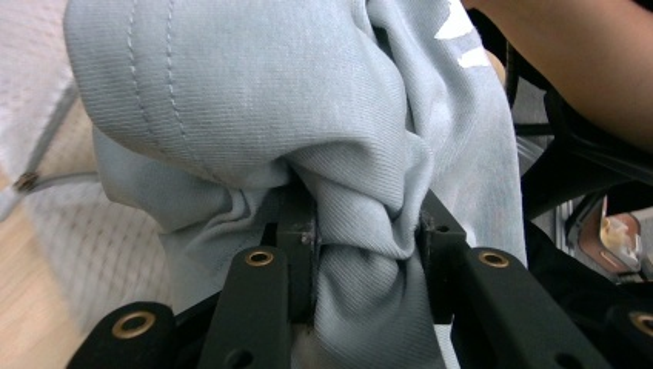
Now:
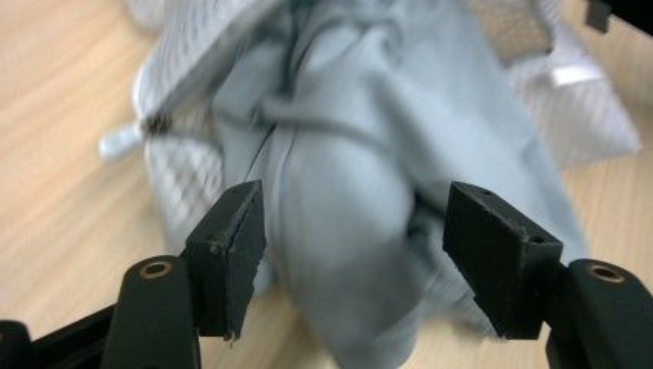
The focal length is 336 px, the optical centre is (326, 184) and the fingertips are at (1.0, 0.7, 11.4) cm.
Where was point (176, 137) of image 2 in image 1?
[46, 185]
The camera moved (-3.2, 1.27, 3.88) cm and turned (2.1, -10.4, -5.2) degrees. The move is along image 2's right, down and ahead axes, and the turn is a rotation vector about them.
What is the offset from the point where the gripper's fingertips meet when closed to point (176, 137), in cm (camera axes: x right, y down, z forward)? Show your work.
Same point in image 1: (46, 185)
Lens distortion: small
Corrected for the turn = (46, 185) rotated by (-2.1, 10.4, 5.2) degrees = (137, 177)
Parallax in y = 177 - 137 = 40 px
Pixels from centre = 177 - 184 = -7 px
Depth = (focal length * move down - pixels from centre * move ahead) / parallax = (336 * 1.27 - (-7) * 3.88) / 40 = (426.72 - (-27.16)) / 40 = 453.88 / 40 = 11.3 cm
Right of the camera = (x - centre x) * depth / focal length = (176 - 326) * 11.3 / 336 = -5.0 cm
Down from the camera = (y - centre y) * depth / focal length = (137 - 184) * 11.3 / 336 = -1.6 cm
Offset = (right, down, depth) - fingertips = (-5.0, -1.6, 11.3) - (1.0, 0.7, 11.4) = (-6.0, -2.3, -0.1) cm
Is that point where the fingertips would close? no
